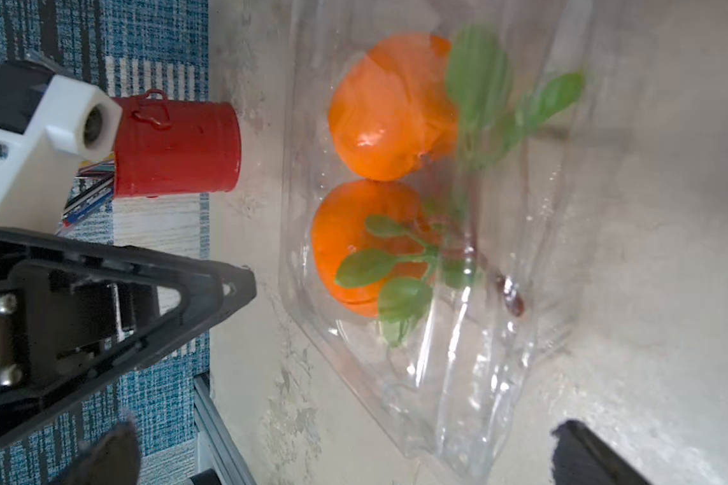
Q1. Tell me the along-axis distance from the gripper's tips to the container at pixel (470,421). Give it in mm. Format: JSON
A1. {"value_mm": 86}

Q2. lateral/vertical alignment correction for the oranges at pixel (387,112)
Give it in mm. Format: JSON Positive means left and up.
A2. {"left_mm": -16, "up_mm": 39}

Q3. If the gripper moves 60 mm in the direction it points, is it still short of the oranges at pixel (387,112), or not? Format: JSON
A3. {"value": true}

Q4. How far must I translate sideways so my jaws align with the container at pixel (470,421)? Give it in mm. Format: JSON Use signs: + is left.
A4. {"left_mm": -61}

